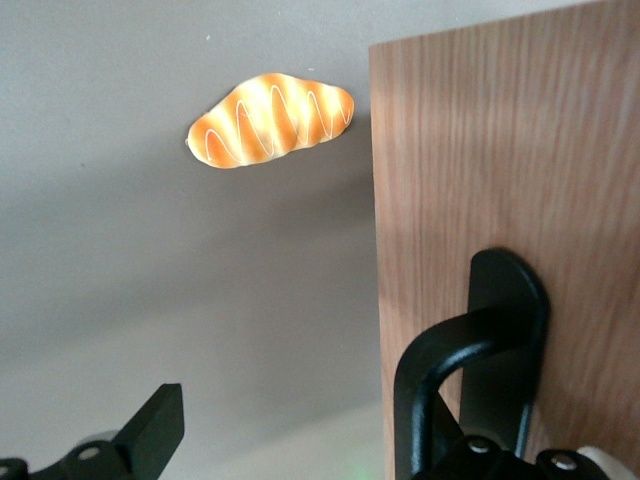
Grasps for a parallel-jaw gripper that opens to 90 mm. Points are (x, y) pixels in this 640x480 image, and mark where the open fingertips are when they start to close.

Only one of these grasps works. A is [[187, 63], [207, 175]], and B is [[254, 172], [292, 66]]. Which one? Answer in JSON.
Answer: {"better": "B", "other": "slips"}

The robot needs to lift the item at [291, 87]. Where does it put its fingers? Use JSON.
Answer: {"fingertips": [[265, 172], [271, 58]]}

